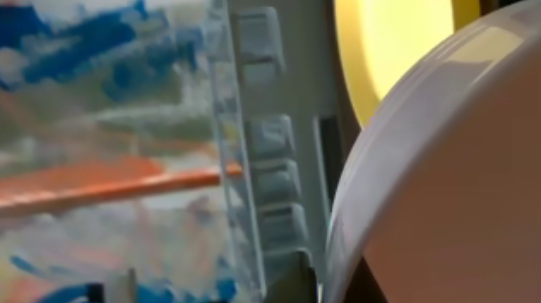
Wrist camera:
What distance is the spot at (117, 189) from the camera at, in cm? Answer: Approx. 116.7 cm
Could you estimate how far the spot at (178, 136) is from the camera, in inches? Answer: Approx. 46.1 in
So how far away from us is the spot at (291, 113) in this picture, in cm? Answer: Approx. 49.1 cm
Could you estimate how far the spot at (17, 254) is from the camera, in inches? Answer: Approx. 45.6 in
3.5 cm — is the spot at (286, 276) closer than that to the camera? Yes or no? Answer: No
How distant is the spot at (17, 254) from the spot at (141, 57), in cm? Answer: Approx. 45.6 cm
